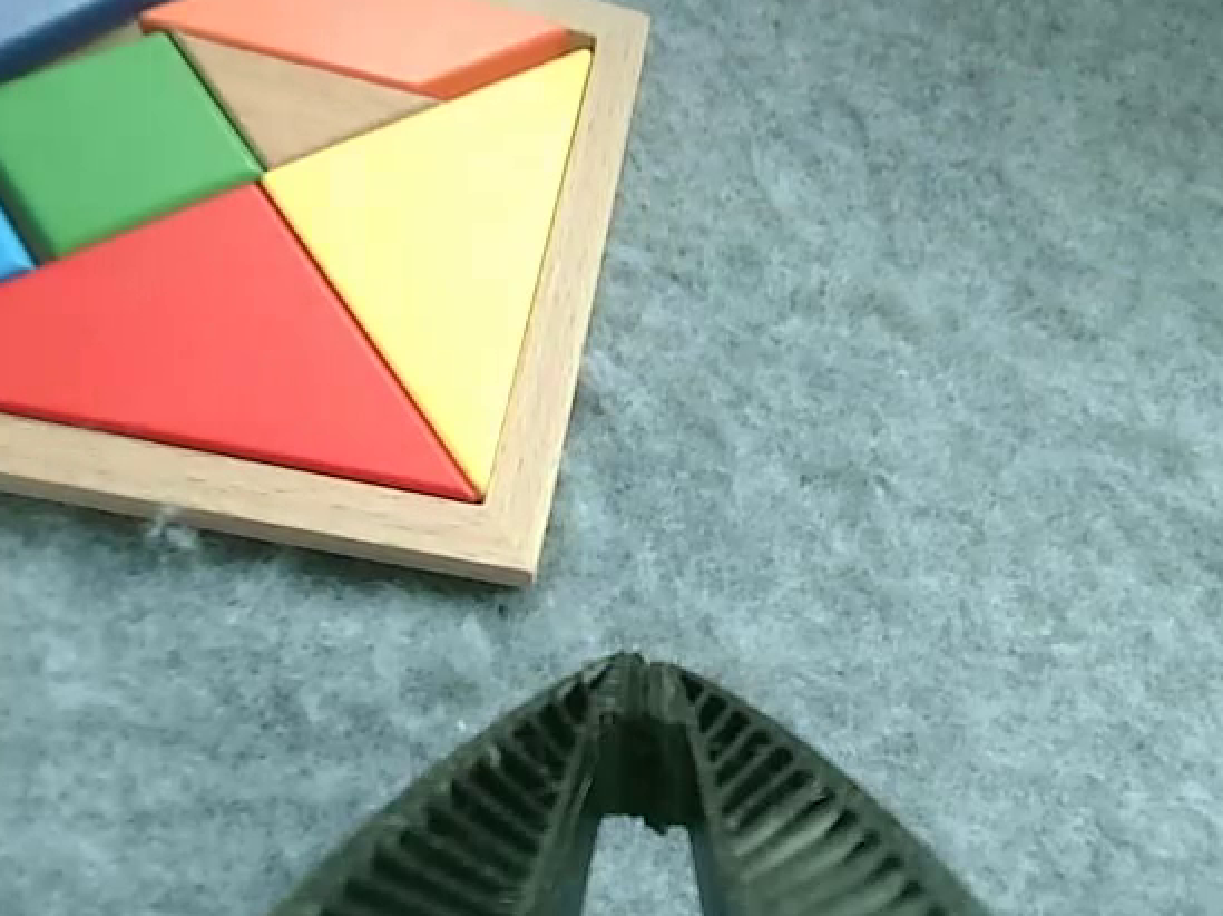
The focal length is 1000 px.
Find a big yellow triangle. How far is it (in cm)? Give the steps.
Location: (422, 215)
Edges: (281, 210), (536, 272)
Size in the image = √((536 - 281)² + (272 - 210)²) = 262 px
Physical size ≈ 4.3 cm
Depth = focal length · physical size / size in the image = 1000 · 4.3 / 262 = 16.4 cm
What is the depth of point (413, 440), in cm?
16.0
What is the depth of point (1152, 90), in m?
0.244
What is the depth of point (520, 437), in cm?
16.5
